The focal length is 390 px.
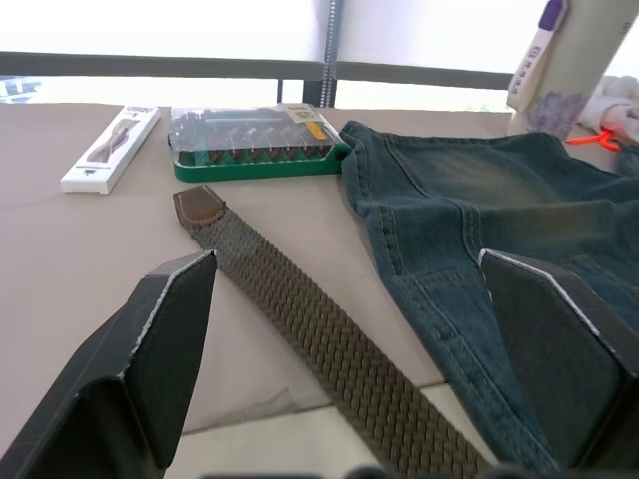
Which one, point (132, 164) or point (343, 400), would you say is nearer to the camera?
point (343, 400)

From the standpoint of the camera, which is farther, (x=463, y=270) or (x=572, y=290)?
(x=463, y=270)

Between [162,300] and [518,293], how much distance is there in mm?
73

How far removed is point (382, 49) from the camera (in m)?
0.704

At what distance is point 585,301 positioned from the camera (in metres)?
0.069

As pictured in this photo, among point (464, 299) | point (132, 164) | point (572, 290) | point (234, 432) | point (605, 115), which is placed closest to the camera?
point (572, 290)

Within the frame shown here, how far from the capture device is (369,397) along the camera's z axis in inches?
7.16

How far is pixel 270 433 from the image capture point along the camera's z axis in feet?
0.549

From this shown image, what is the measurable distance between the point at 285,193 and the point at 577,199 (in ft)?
0.888

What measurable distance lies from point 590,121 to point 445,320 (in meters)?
0.502

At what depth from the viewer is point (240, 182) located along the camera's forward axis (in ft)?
1.124

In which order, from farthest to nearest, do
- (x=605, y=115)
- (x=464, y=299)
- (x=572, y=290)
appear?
1. (x=605, y=115)
2. (x=464, y=299)
3. (x=572, y=290)

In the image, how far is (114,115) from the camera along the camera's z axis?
440 millimetres

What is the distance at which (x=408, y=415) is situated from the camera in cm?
17.5

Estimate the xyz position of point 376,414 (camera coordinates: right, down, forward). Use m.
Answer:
(0.026, 0.079, 0.176)

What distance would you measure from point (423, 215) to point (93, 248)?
0.757ft

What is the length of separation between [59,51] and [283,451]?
2.182 ft

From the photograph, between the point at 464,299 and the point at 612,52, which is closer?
the point at 464,299

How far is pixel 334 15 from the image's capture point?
65.2 cm

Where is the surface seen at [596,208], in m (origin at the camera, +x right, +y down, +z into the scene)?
(0.236, -0.026, 0.332)

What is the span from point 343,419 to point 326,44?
2.145 ft

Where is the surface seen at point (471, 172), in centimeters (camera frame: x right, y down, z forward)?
(15.4, -6.7, 39.6)

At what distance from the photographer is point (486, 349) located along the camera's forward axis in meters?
0.208
